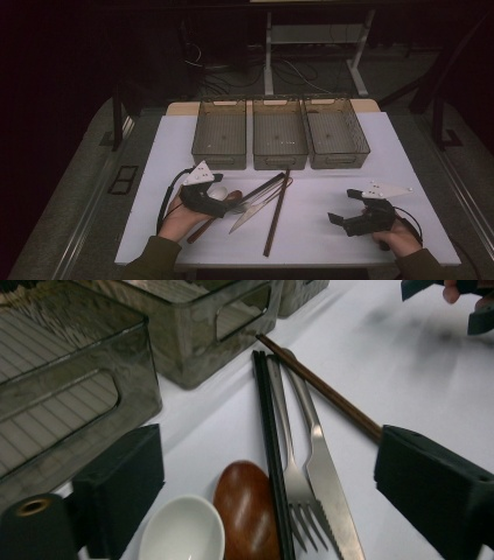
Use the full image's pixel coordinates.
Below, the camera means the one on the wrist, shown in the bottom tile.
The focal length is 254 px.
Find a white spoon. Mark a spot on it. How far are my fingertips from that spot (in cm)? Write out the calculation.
Where the fingertips would meet: at (268, 436), depth ~ 11.4 cm
White spoon: at (182, 532), depth ~ 13.6 cm
Ahead = object depth - fingertip depth = 13.6 - 11.4 = 2.2 cm
Right of the fingertips ~ -4.5 cm
Down from the fingertips ~ 5.3 cm
Total distance = sqrt(ahead**2 + right**2 + down**2) = sqrt(2.2**2 + (-4.5)**2 + 5.3**2) = 7.3 cm
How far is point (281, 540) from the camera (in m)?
0.140
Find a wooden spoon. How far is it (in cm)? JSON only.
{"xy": [248, 514], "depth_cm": 14.4}
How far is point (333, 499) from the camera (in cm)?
16.8
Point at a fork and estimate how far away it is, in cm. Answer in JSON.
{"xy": [292, 473], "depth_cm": 17.8}
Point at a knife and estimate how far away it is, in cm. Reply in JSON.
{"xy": [326, 482], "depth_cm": 17.6}
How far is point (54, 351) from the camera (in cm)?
23.8
